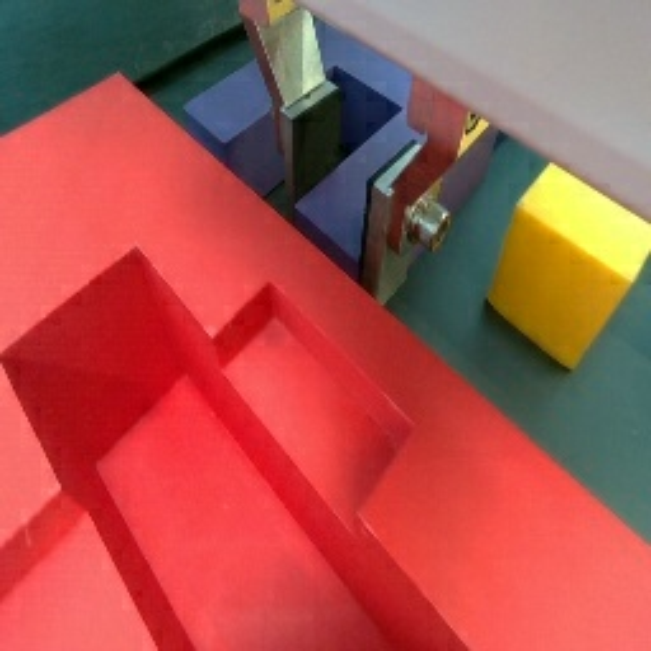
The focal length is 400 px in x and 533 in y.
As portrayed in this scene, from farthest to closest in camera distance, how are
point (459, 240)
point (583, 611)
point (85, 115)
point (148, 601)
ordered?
point (459, 240)
point (85, 115)
point (148, 601)
point (583, 611)

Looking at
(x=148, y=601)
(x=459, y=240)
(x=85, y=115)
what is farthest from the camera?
(x=459, y=240)

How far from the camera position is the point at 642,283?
161 millimetres

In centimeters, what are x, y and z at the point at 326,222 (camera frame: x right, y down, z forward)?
(0.3, -2.7, 13.8)

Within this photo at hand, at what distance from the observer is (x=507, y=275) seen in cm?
14.3

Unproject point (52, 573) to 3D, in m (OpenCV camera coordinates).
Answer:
(-0.050, 0.034, 0.074)

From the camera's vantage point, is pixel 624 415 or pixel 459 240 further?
pixel 459 240

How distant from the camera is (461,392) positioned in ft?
0.26

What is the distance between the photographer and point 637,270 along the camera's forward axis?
0.377 feet

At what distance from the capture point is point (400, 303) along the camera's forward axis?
15.9cm

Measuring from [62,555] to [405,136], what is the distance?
0.480 feet

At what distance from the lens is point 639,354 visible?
146 millimetres

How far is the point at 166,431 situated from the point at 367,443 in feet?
0.24

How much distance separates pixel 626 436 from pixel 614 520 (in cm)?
8.3

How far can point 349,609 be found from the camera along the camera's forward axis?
0.340 feet

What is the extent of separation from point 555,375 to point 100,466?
0.512ft

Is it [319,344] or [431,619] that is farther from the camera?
[319,344]

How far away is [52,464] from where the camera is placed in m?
0.08

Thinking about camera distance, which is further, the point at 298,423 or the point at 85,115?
the point at 85,115

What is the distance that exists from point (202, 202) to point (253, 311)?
0.03 meters

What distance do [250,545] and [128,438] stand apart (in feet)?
0.16

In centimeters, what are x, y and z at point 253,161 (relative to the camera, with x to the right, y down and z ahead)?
(-2.8, -5.5, 17.5)

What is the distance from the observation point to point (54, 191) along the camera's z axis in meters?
0.11
